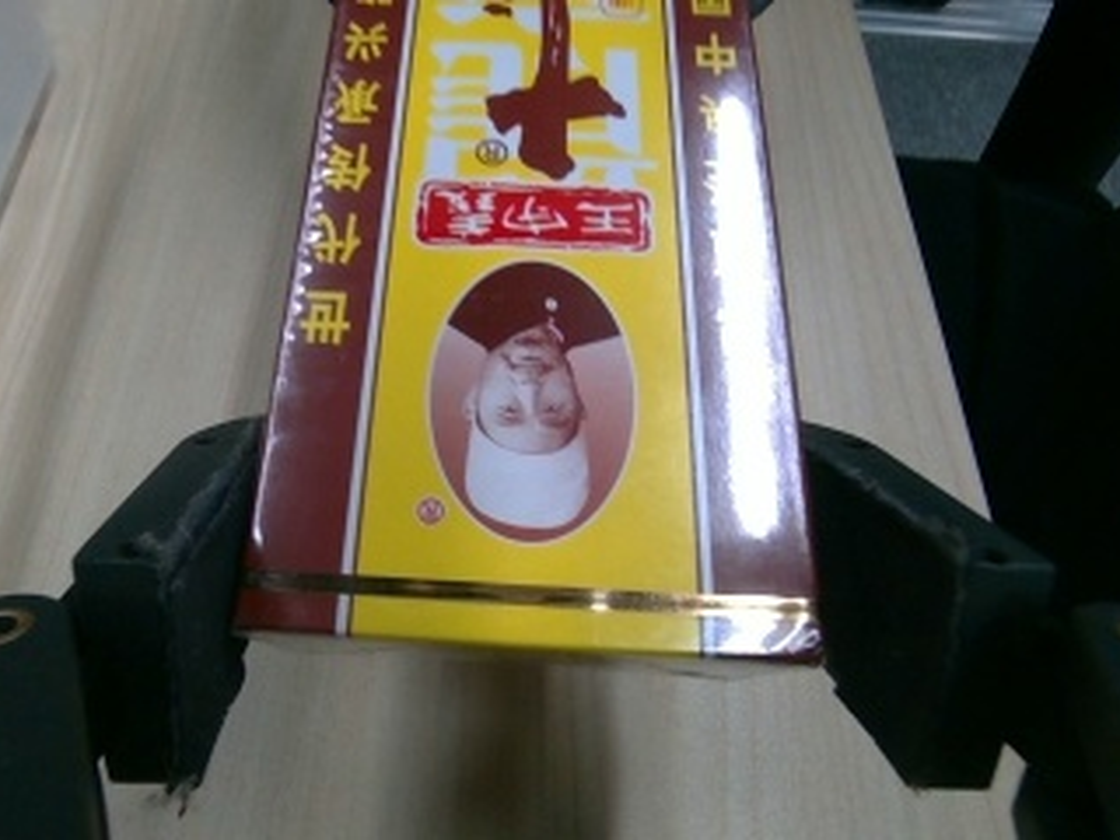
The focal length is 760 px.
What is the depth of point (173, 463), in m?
0.08
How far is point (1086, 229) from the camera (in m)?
0.29
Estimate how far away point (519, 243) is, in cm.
8.7
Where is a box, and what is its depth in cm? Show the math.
Position in the image: (530, 470)
Edges: (285, 330), (782, 330)
Apparent span = 782 - 285 = 497 px
Actual span ~ 5.4 cm
Distance = focal length * actual span / apparent span = 760 * 5.4 / 497 = 8.3 cm
